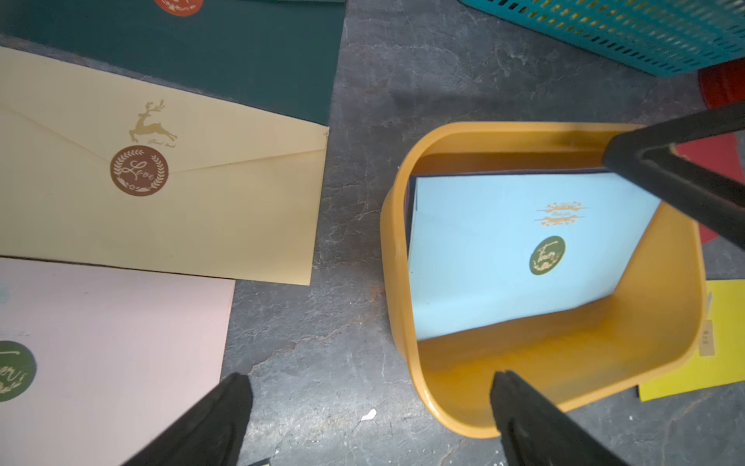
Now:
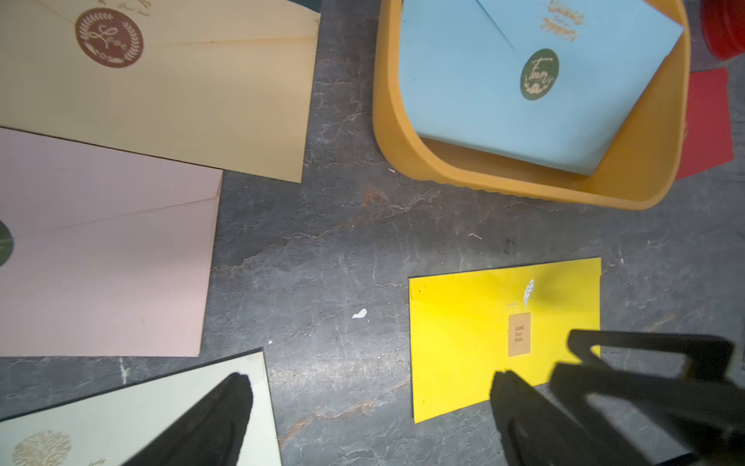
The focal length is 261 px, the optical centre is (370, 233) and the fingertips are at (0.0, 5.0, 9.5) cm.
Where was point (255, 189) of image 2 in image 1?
[265, 295]
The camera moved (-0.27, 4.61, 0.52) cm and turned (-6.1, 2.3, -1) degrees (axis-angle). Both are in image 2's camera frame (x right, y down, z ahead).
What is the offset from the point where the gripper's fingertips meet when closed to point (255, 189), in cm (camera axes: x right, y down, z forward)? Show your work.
Match in image 1: (265, 295)
Lens distortion: small, but non-square pixels can throw off triangulation
Estimated depth: about 17.0 cm
Right of the camera: about -7.5 cm
Down from the camera: about -2.7 cm
From the fingertips = (right, down, depth) - fingertips = (-7.5, -2.7, 17.0) - (0.0, 5.0, 9.5) = (-7.5, -7.7, 7.5) cm
If I closed now, would that point be between the fingertips? no
